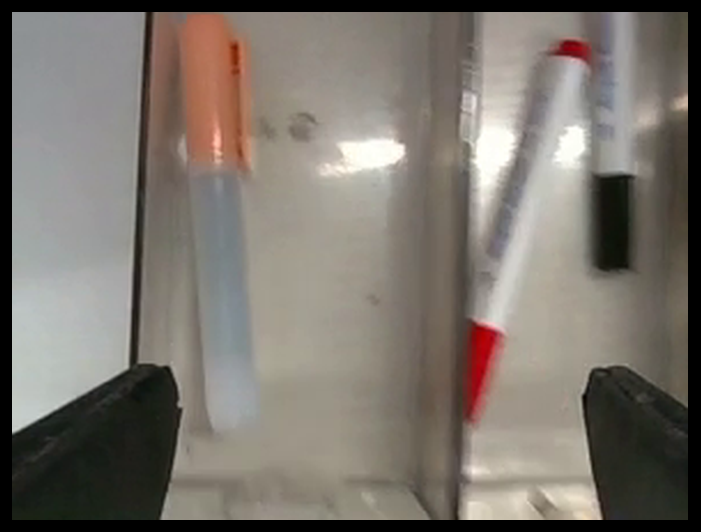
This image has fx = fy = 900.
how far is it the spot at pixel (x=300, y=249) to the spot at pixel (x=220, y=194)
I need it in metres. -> roughly 0.029 m
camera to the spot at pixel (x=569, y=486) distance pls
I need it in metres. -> It's 0.278 m away.
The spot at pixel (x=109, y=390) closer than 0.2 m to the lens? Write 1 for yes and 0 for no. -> 1
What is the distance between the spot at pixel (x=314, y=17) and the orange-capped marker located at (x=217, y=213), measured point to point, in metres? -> That's roughly 0.066 m.
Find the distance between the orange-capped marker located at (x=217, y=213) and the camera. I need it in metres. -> Around 0.271 m.
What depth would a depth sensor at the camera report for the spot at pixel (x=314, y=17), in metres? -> Its depth is about 0.276 m.
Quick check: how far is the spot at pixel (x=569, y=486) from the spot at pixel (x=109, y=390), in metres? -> Looks like 0.187 m.
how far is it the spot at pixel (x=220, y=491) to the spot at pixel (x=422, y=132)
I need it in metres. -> Roughly 0.124 m in a straight line.
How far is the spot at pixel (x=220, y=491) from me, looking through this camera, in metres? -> The depth is 0.269 m.
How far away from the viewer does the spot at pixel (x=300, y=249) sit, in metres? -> It's 0.274 m away.
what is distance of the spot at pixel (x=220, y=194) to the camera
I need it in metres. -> Approximately 0.272 m.
